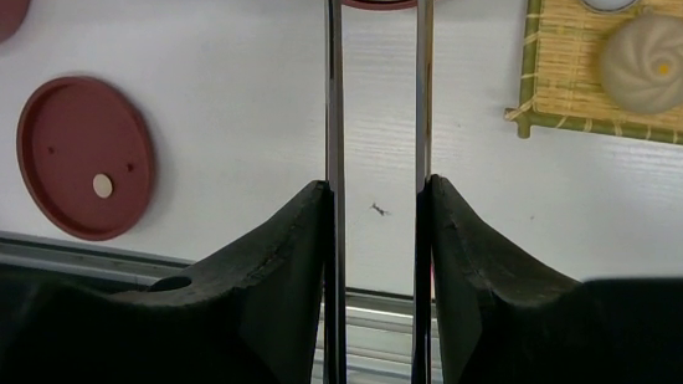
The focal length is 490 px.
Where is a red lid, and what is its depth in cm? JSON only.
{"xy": [85, 144], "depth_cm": 42.7}
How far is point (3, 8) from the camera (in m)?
0.40
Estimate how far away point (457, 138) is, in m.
0.35
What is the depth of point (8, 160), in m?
0.46
